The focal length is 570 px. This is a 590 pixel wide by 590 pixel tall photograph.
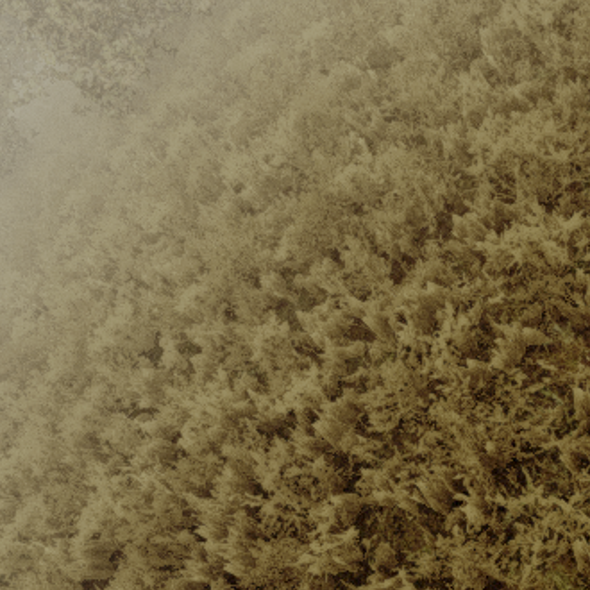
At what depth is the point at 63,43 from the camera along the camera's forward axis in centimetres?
909

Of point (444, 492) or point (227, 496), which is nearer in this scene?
point (444, 492)

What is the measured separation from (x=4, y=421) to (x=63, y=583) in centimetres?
269

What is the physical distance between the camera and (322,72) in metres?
7.25

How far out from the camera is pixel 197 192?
6915 mm

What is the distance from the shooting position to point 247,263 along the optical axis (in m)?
5.65

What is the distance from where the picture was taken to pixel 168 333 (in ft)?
18.6

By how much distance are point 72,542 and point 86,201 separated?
5.38 meters

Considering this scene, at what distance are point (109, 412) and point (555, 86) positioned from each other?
202 inches

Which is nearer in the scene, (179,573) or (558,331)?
(558,331)

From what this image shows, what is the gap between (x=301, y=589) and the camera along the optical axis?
3523 mm

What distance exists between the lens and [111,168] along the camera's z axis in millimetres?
9691

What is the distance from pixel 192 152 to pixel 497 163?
4.87 m

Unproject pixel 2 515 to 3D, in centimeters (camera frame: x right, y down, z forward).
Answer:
(-316, 237, 612)

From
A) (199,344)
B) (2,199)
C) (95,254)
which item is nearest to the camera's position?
(199,344)

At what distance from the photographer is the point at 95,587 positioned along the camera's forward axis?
190 inches

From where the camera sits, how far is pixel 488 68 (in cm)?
534

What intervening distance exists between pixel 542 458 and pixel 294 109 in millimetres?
4491

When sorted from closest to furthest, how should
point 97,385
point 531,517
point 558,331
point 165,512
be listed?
1. point 531,517
2. point 558,331
3. point 165,512
4. point 97,385

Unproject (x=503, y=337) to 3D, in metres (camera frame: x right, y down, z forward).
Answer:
(1.38, 0.28, 3.83)

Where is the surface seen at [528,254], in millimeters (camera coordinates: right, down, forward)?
(1474, -257, 3661)

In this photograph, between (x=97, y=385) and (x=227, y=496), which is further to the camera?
(x=97, y=385)

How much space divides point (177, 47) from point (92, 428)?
21.6ft
